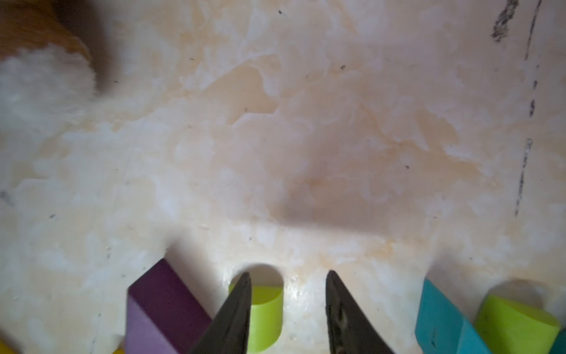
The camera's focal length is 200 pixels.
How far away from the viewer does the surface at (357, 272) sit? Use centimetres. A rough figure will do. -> About 13 cm
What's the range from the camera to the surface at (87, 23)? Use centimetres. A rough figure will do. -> About 12 cm
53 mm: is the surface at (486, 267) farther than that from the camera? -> Yep
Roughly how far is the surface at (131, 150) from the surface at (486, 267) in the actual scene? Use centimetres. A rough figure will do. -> About 24 cm
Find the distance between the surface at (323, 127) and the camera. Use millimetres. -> About 121 mm
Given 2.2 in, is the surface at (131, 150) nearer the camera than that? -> Nope
